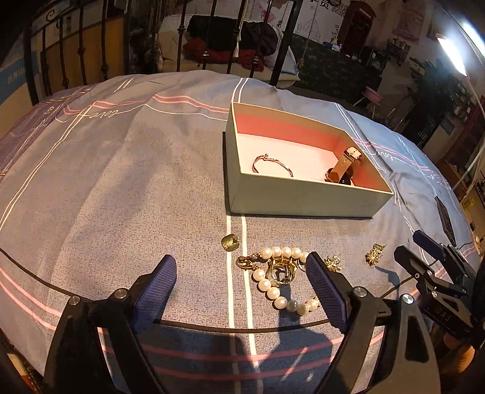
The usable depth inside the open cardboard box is 4.8 cm.
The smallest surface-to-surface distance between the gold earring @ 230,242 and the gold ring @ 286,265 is 2.8 cm.
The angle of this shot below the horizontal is 48 degrees.
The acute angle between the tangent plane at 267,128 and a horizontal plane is 87 degrees.
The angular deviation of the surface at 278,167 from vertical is 88 degrees.
